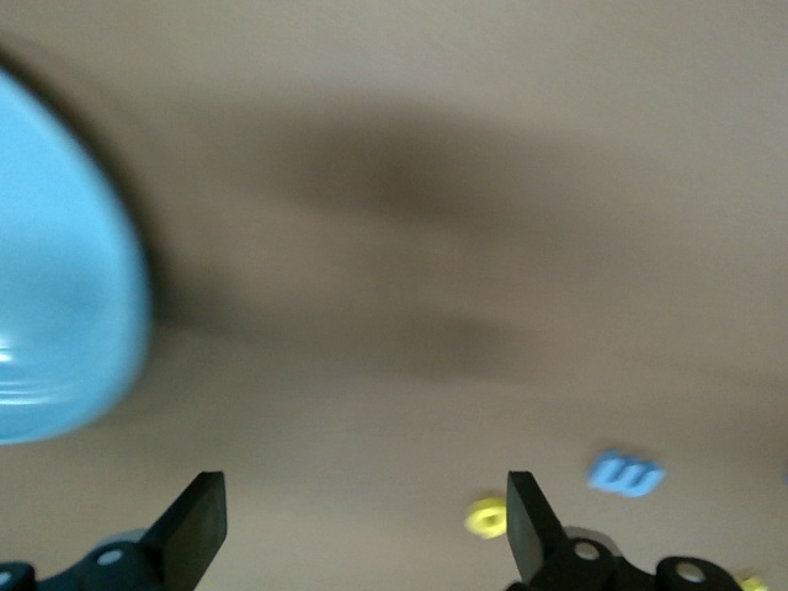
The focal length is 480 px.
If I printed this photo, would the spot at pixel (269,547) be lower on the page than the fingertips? yes
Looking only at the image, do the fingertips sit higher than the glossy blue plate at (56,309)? no
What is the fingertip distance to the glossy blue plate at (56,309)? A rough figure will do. 17 centimeters
